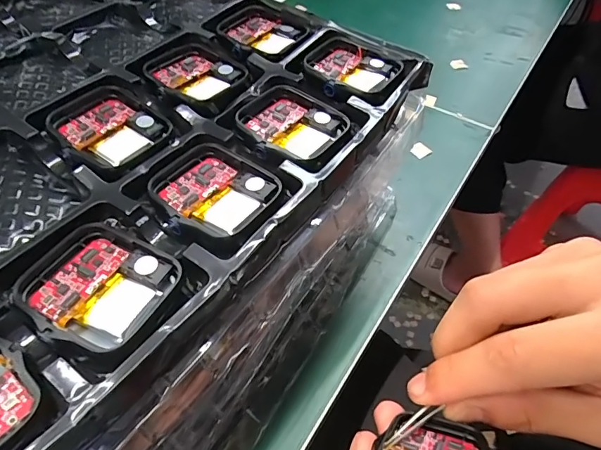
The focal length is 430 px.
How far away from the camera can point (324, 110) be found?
18.8 cm

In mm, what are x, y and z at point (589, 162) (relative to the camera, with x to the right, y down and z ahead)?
(552, -120, 818)

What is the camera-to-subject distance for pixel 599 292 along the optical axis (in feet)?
0.50

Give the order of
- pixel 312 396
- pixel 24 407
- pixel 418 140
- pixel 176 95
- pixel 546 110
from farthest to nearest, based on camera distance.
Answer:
pixel 546 110 → pixel 418 140 → pixel 312 396 → pixel 176 95 → pixel 24 407

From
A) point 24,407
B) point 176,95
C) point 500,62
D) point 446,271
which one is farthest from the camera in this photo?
point 446,271

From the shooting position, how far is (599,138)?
756 millimetres

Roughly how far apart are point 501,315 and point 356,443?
0.249ft

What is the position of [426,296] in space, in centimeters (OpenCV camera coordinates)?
(32.1, 18.2, 109.3)

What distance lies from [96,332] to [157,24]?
0.607 feet

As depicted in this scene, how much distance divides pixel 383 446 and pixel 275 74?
6.58 inches

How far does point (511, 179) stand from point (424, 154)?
3.795 feet

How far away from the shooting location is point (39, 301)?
129mm

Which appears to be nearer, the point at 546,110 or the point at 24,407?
the point at 24,407

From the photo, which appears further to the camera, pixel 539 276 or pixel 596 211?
pixel 596 211

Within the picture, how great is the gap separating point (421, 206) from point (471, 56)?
235mm

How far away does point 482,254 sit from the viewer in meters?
1.06

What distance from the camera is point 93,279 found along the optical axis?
13.6 centimetres

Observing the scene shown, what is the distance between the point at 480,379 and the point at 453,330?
2.2cm

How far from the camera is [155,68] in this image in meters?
0.20

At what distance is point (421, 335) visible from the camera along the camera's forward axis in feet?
3.35

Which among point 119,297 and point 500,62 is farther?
point 500,62

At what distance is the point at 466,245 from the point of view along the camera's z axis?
1054 millimetres

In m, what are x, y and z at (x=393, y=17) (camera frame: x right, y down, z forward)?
(0.111, -0.250, 0.515)
